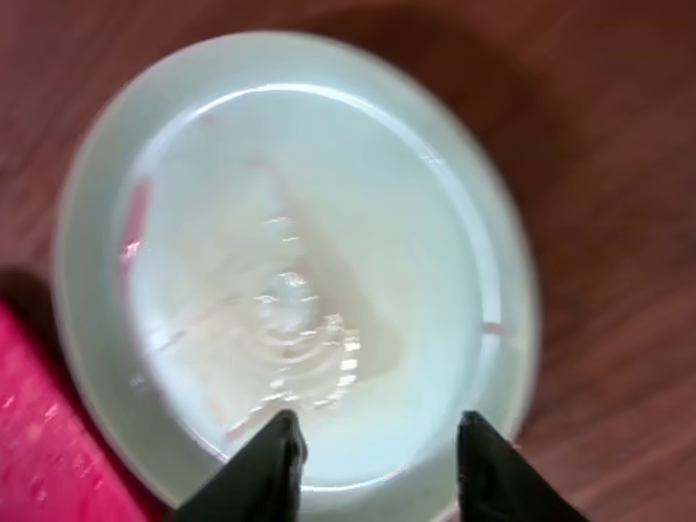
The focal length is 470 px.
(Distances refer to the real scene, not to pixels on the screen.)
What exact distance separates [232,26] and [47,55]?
10.8 cm

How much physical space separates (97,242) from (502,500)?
194mm

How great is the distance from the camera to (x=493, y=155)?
15.7cm

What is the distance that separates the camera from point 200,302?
0.206m

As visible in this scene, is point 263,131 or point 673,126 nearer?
point 673,126

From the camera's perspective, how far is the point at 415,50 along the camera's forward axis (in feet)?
0.541

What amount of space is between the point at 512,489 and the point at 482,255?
0.101 metres

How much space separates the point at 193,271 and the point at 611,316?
0.163 meters

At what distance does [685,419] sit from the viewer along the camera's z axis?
5.54 inches

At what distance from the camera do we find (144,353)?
0.216 meters

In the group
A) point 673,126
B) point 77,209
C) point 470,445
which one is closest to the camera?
point 470,445

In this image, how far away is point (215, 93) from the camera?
0.178 metres

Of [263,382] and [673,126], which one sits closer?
[673,126]

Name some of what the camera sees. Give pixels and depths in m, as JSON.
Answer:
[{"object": "counter", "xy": [673, 218], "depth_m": 0.137}, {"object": "pale plate", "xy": [398, 190], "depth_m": 0.166}]

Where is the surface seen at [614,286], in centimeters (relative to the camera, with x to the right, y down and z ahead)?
(8.6, 0.8, 14.6)

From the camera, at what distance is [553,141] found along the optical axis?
0.490 ft

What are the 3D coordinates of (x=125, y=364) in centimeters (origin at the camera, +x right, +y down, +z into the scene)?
(-9.7, 4.6, 21.3)

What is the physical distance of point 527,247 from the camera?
155 mm
